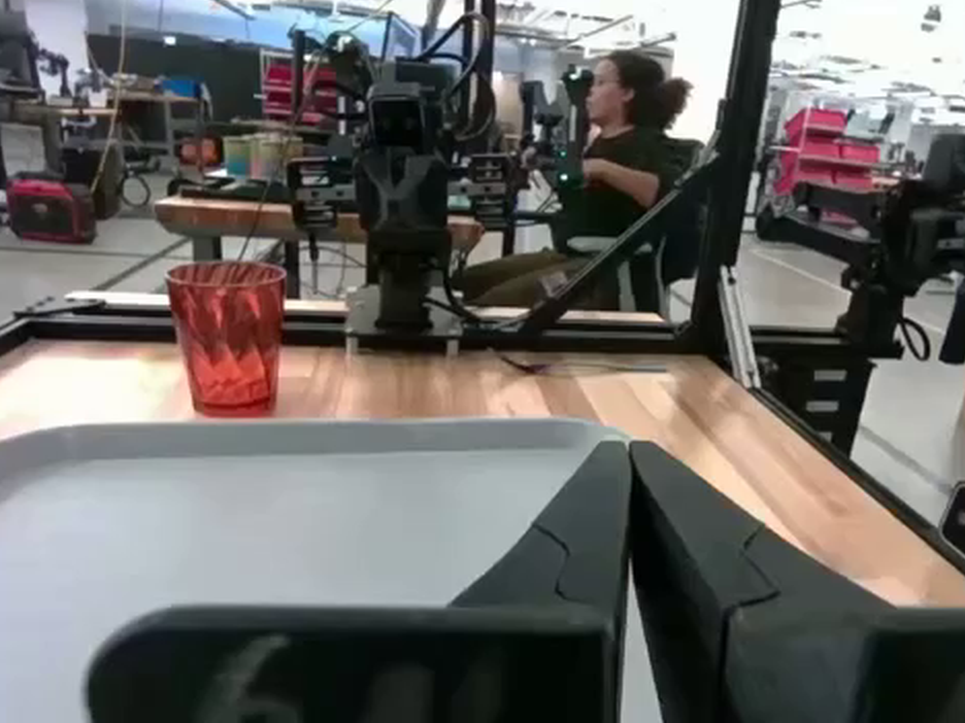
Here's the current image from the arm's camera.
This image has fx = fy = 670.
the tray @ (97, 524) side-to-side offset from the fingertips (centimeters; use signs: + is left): 29
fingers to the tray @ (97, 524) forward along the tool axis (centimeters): 24
